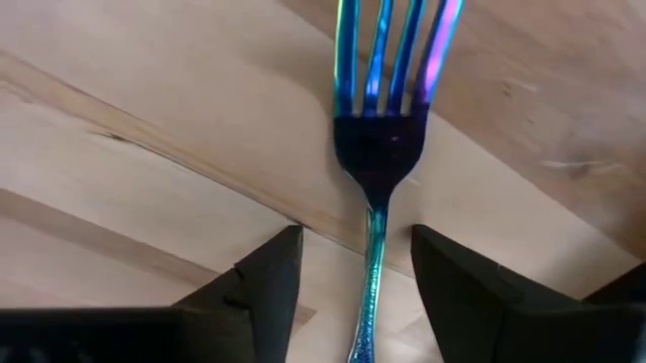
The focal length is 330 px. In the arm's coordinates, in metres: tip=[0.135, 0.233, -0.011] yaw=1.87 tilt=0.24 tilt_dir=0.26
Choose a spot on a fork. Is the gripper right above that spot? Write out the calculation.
Fork: at (379, 151)
Where the gripper would land: (359, 229)
Gap right in the picture ≈ 0.003 m
Gap up in the picture ≈ 0.031 m
Picture right, in the arm's axes = (cos(yaw), sin(yaw)) = (cos(1.87), sin(1.87)) = (-0.295, 0.956)
Picture up, in the arm's axes = (-sin(yaw), cos(yaw)) = (-0.956, -0.295)
Move = gap right · picture right + gap up · picture up = 0.003 · (-0.295, 0.956) + 0.031 · (-0.956, -0.295) = (-0.031, -0.006) m
New position = tip + move = (0.135, 0.233) + (-0.031, -0.006) = (0.104, 0.227) m
Distance to move = √((-0.031)² + (-0.006)²) = 0.032 m
Lined up (within 0.02 m)? 0.032 ≥ 0.02, so no
